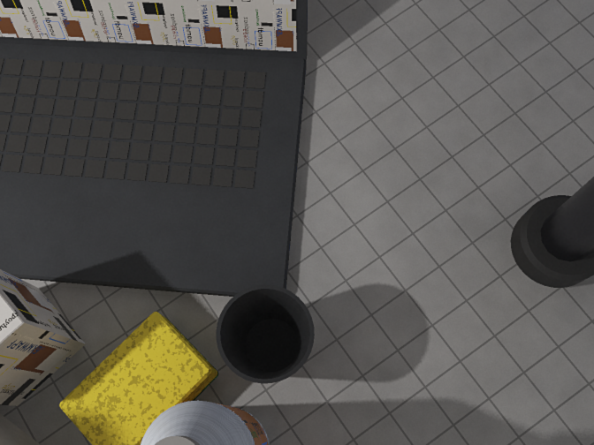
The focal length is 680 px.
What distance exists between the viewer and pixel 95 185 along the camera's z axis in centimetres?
58.6

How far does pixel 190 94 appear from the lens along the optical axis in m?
0.607

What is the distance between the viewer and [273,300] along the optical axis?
1.681ft

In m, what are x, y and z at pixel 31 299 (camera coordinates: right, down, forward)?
(-0.204, 0.059, 0.513)

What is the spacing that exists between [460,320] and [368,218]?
0.369ft

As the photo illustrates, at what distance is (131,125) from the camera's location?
0.600 meters

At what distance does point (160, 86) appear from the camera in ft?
2.008

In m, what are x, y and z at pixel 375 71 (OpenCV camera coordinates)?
(0.071, -0.138, 0.623)

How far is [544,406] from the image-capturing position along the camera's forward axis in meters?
0.536

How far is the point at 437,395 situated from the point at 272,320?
0.144m

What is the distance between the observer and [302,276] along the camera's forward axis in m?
0.570

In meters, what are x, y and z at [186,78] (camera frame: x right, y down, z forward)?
(-0.100, -0.131, 0.612)

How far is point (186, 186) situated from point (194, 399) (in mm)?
179

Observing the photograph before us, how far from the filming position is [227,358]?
1.558ft

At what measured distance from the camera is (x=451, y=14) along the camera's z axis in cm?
63.8
